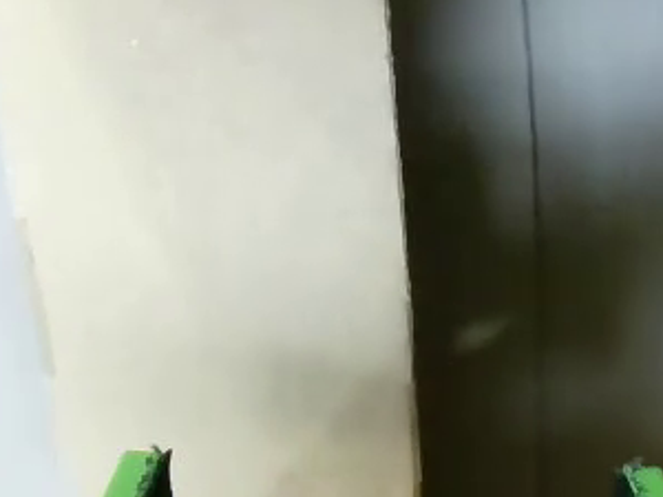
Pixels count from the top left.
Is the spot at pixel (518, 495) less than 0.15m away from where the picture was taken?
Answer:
No
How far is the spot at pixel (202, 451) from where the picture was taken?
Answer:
Roughly 0.207m
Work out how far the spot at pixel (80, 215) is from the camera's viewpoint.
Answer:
Roughly 0.207m
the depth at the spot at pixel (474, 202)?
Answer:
Roughly 0.268m
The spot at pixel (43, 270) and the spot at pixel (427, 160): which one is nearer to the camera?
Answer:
The spot at pixel (43, 270)
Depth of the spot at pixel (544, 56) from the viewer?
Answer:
Roughly 0.248m
